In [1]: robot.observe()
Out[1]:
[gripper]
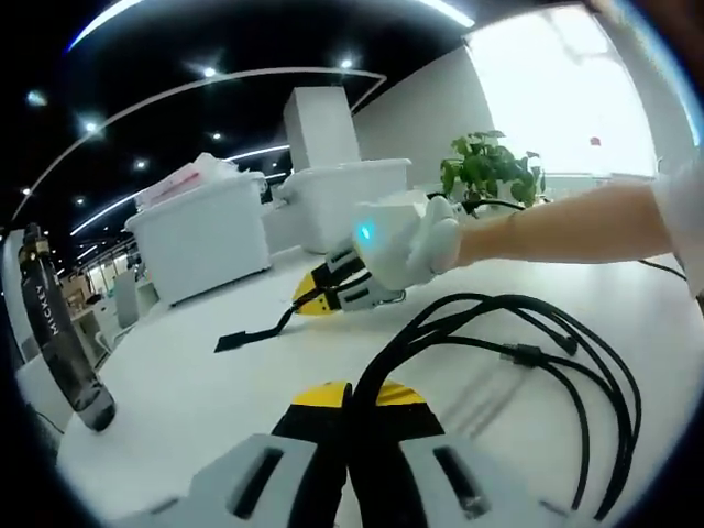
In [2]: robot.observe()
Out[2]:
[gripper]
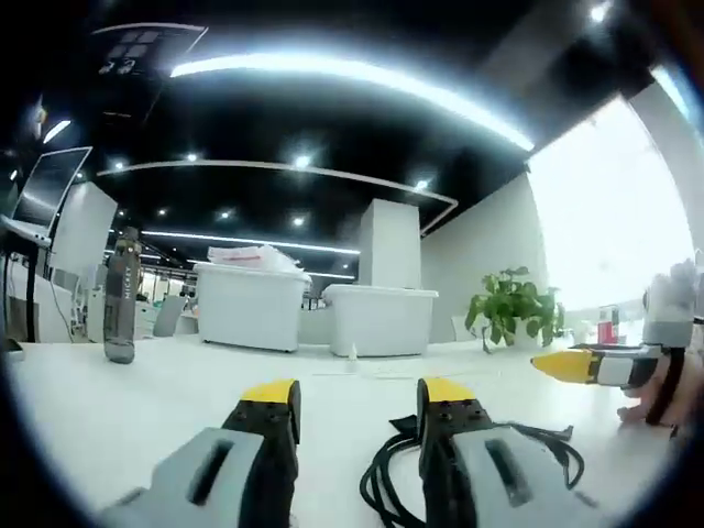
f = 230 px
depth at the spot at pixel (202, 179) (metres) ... 3.07
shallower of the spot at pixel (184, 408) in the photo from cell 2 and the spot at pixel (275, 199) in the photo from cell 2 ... spot at pixel (184, 408) in the photo from cell 2
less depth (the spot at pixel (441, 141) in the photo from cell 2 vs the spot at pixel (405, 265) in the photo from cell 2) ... spot at pixel (441, 141) in the photo from cell 2
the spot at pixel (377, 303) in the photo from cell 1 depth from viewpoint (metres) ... 0.22
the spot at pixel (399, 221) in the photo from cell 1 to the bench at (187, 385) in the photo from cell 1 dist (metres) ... 0.27
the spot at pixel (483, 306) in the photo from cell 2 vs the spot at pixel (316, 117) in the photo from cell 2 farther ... spot at pixel (316, 117) in the photo from cell 2
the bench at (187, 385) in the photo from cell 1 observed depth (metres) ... 0.18
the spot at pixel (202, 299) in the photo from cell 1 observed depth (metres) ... 0.49
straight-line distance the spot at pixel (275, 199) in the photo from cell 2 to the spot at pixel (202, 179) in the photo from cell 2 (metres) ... 1.40
